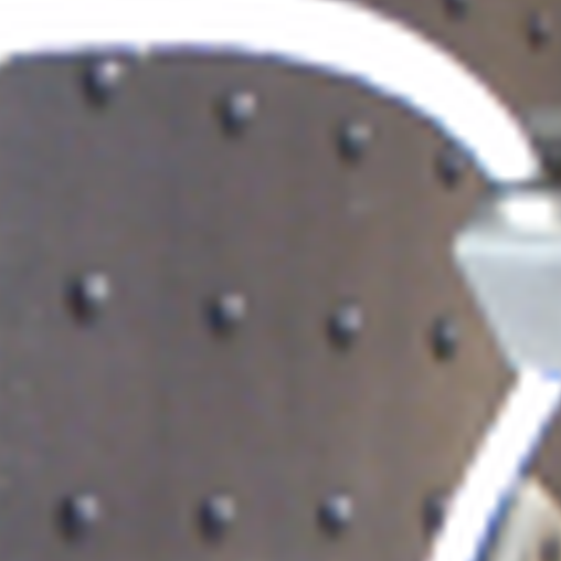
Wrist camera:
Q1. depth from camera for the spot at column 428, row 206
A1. Close to 8.4 inches.

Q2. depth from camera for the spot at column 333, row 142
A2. Close to 7.8 inches.

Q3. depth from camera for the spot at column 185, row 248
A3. Close to 7.1 inches.

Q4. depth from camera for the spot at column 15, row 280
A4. Close to 6.4 inches.

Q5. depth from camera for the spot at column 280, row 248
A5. Close to 7.5 inches.

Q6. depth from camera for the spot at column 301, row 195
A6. Close to 7.7 inches.

